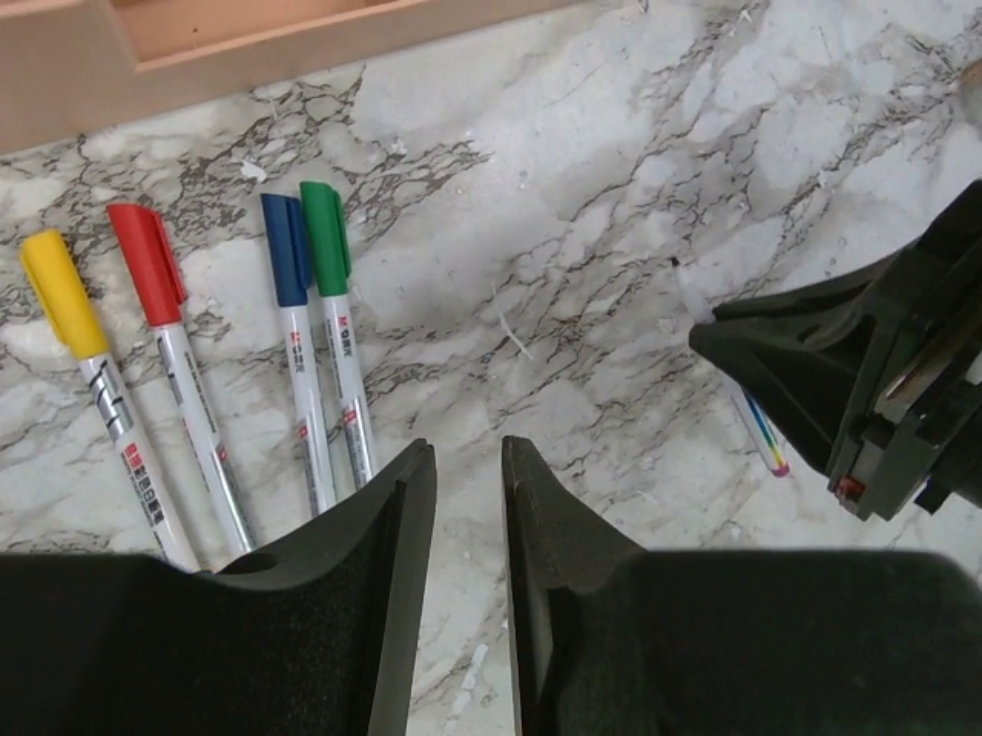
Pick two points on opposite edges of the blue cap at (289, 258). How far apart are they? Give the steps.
Physical size ≈ 3.9 cm
Opposite edges: (280, 196), (297, 305)
Apparent size = √((297 - 280)² + (305 - 196)²) = 110 px
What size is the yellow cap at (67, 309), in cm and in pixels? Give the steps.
Physical size ≈ 4.1 cm
Opposite edges: (35, 234), (88, 357)
Apparent size = √((88 - 35)² + (357 - 234)²) = 134 px
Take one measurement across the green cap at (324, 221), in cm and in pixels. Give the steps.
Physical size ≈ 4.0 cm
Opposite edges: (318, 182), (337, 294)
Apparent size = √((337 - 318)² + (294 - 182)²) = 114 px
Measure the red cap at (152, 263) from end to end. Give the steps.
Physical size ≈ 4.1 cm
Opposite edges: (130, 204), (174, 323)
Apparent size = √((174 - 130)² + (323 - 204)²) = 127 px
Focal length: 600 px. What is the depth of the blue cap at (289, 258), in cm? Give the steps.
Depth = focal length × physical size / apparent size = 600 × 3.9 / 110 = 21.3 cm
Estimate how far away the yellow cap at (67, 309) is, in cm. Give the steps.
Depth = focal length × physical size / apparent size = 600 × 4.1 / 134 = 18.4 cm
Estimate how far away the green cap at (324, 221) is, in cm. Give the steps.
Depth = focal length × physical size / apparent size = 600 × 4.0 / 114 = 21.1 cm
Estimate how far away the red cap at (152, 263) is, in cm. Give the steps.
Depth = focal length × physical size / apparent size = 600 × 4.1 / 127 = 19.4 cm
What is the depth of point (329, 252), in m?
0.220
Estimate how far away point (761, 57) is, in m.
0.290
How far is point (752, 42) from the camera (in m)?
0.287
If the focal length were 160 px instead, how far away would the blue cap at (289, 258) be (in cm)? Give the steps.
Depth = focal length × physical size / apparent size = 160 × 3.9 / 110 = 5.7 cm
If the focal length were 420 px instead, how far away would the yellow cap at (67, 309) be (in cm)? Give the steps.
Depth = focal length × physical size / apparent size = 420 × 4.1 / 134 = 12.9 cm
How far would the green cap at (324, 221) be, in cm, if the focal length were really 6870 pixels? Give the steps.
Depth = focal length × physical size / apparent size = 6870 × 4.0 / 114 = 241.1 cm
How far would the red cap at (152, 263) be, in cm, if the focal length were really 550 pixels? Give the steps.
Depth = focal length × physical size / apparent size = 550 × 4.1 / 127 = 17.8 cm
